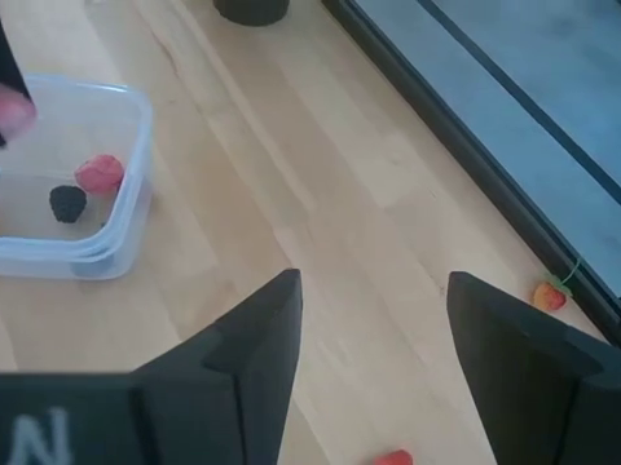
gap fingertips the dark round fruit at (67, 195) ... 0.29 m
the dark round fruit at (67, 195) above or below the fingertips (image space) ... above
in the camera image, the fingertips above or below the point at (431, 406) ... above
